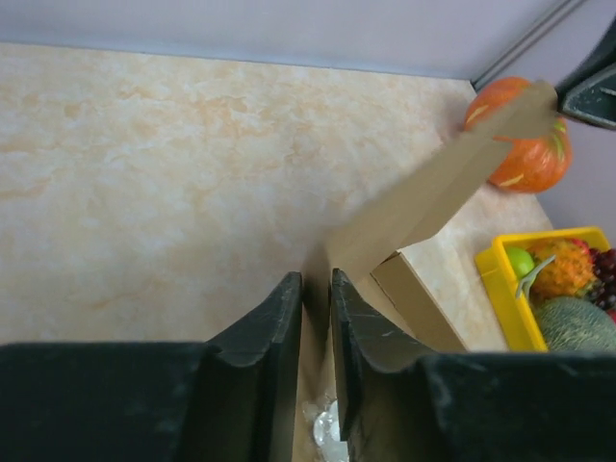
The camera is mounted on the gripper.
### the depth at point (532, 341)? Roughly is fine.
Looks like 54 cm.

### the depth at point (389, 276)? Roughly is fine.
Looks like 45 cm.

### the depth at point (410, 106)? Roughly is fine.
Looks like 73 cm.

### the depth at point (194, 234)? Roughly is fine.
Looks like 42 cm.

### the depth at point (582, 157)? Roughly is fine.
Looks like 79 cm.

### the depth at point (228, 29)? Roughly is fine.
Looks like 52 cm.

